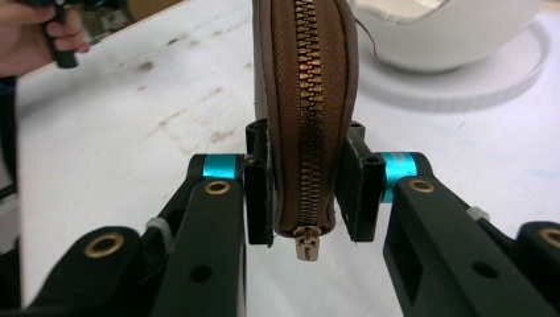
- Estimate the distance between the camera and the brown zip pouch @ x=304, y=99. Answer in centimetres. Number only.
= 9
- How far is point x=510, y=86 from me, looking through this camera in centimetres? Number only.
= 21
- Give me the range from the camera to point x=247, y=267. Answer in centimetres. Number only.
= 17
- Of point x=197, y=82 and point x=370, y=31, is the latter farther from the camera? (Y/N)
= N
